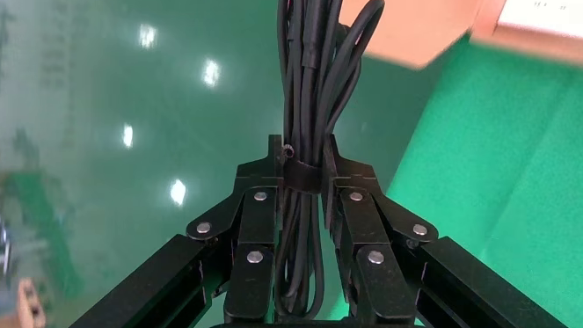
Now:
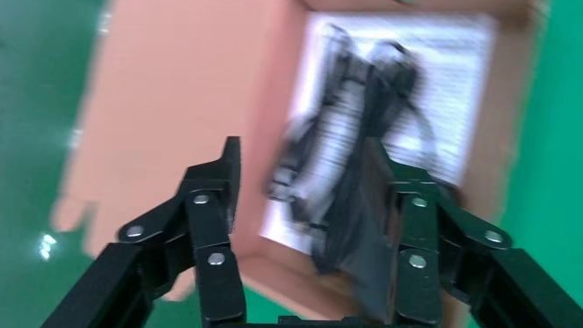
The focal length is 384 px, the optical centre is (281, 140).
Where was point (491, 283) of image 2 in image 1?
on the gripper
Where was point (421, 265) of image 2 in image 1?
on the gripper
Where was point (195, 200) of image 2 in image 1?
on the gripper
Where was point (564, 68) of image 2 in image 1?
out of view
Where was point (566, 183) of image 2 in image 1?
out of view
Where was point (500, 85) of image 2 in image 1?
out of view
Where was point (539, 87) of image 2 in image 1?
out of view
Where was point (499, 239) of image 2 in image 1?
on the gripper
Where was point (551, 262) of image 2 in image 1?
out of view
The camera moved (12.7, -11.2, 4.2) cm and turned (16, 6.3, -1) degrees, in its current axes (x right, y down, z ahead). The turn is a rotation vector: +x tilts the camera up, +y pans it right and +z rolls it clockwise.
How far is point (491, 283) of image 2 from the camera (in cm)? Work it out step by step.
In image 1: it moves with the camera, so can't triangulate
Depth ≈ 10.1 cm
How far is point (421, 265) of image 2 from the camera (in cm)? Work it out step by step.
In image 1: it moves with the camera, so can't triangulate
Depth ≈ 9.3 cm
